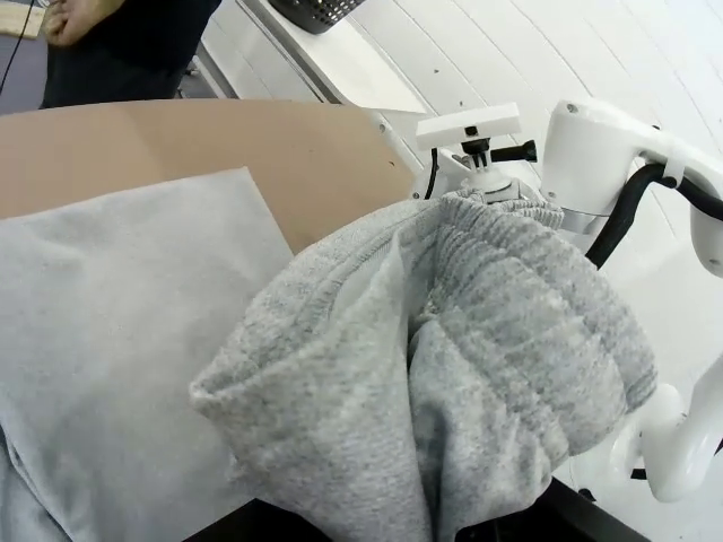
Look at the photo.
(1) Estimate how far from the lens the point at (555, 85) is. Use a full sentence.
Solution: The point at (555, 85) is at a depth of 1.44 metres.
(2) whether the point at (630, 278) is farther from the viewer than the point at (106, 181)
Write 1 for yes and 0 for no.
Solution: 1
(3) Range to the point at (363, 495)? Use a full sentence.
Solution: Relative to the camera, the point at (363, 495) sits at a depth of 0.08 metres.
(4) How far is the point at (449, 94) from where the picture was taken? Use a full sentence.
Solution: The range from the camera to the point at (449, 94) is 1.61 metres.
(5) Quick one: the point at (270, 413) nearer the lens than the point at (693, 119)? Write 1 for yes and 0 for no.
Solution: 1
